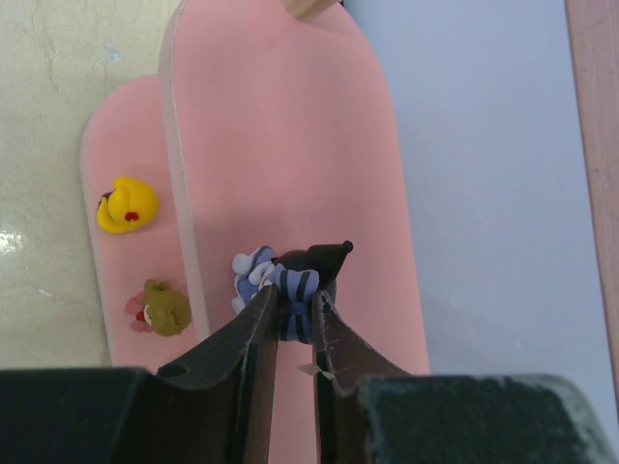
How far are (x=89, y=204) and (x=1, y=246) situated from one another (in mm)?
64

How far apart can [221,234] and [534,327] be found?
47.2cm

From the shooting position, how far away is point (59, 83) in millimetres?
304

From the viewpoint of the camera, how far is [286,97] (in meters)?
0.213

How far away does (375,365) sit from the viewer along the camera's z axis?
3.01 inches

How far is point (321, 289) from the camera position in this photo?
0.144 m

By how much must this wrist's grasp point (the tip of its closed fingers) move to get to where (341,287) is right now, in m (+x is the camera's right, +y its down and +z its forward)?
(0.024, 0.008, 0.083)

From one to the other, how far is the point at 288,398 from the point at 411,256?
0.143 metres

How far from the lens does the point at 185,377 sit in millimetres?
68

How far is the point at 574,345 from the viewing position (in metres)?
0.461

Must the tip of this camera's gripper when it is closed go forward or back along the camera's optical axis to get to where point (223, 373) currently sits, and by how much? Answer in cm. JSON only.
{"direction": "back", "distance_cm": 7.9}

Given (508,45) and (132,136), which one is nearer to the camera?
(132,136)

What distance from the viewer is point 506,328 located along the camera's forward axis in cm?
51.7

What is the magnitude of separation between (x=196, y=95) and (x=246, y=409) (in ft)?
0.485

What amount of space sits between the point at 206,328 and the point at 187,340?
181 mm

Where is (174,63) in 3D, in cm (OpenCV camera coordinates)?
(-6.4, -7.8, 16.9)

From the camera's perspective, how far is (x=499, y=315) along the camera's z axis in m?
0.521

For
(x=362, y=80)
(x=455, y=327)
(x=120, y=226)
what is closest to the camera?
(x=362, y=80)

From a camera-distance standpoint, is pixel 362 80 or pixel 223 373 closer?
pixel 223 373

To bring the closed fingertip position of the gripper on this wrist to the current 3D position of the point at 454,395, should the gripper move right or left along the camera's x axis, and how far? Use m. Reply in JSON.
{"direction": "right", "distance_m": 0.020}

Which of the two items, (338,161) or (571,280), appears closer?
(338,161)

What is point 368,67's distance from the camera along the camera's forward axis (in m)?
0.268

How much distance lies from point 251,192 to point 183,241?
0.135 feet

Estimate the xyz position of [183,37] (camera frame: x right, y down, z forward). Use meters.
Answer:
(-0.061, -0.091, 0.172)

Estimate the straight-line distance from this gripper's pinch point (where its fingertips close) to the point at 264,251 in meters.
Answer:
0.034

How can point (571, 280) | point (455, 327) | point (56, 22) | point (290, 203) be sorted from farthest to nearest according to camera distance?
point (455, 327) → point (571, 280) → point (56, 22) → point (290, 203)

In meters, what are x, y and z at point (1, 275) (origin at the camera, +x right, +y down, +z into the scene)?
(-0.227, 0.030, 0.269)
